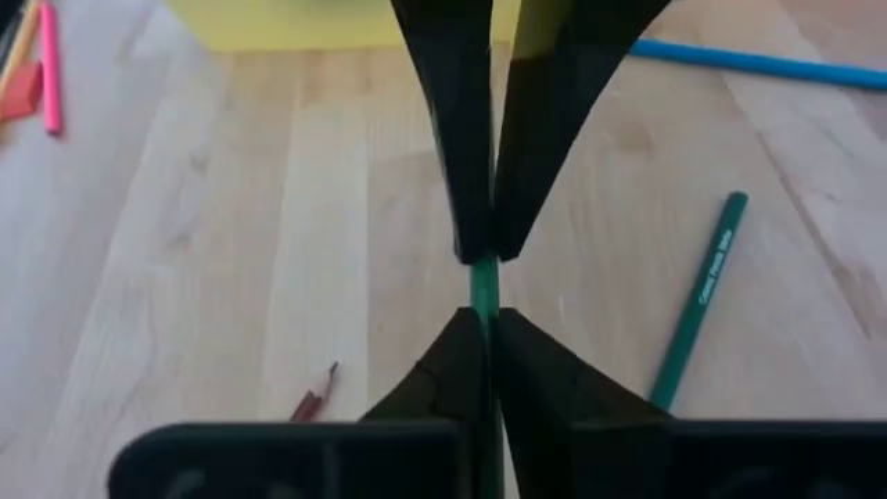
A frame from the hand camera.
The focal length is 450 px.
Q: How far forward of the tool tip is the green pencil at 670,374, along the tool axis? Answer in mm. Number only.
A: 43
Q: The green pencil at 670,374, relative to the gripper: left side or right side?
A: right
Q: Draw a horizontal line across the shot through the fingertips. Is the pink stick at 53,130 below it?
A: no
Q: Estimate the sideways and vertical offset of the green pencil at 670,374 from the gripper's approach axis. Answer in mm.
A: right: 72 and down: 43
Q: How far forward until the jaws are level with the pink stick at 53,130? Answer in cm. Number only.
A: 19.3
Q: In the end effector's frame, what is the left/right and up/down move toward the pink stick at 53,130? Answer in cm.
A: left: 26.0 and up: 3.2
